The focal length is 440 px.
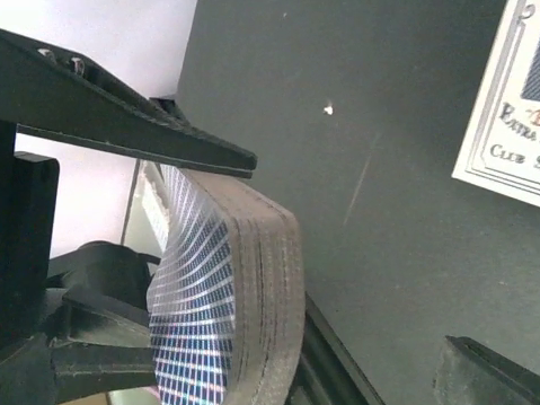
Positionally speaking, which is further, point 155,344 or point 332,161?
point 332,161

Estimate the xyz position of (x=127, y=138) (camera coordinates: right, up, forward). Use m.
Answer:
(-0.036, 0.016, 0.109)

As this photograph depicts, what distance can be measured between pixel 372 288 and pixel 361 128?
0.299 ft

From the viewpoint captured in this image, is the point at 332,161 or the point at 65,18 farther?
the point at 65,18

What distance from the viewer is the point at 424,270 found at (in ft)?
0.73

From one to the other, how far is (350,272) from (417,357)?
0.06 m

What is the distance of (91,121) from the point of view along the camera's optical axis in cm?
10.5

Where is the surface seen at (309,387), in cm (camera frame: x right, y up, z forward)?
(2.6, -12.5, 30.0)

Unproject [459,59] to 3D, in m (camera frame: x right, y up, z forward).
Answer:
(0.086, 0.065, 0.208)

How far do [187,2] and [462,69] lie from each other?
1.296ft

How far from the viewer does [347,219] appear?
269mm

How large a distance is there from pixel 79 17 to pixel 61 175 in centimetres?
22.3

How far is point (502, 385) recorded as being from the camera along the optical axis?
7.4cm

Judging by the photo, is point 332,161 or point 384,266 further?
point 332,161

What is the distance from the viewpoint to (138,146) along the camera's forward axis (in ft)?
0.36

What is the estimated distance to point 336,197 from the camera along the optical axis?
277 mm

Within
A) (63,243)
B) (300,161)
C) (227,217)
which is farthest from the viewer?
(63,243)

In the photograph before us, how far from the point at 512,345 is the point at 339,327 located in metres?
0.11

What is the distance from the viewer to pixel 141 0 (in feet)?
1.60

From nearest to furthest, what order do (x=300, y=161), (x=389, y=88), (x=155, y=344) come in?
(x=155, y=344), (x=389, y=88), (x=300, y=161)

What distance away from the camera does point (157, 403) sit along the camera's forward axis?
22.13 inches

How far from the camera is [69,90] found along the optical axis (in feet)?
0.34

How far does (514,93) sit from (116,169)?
553 mm
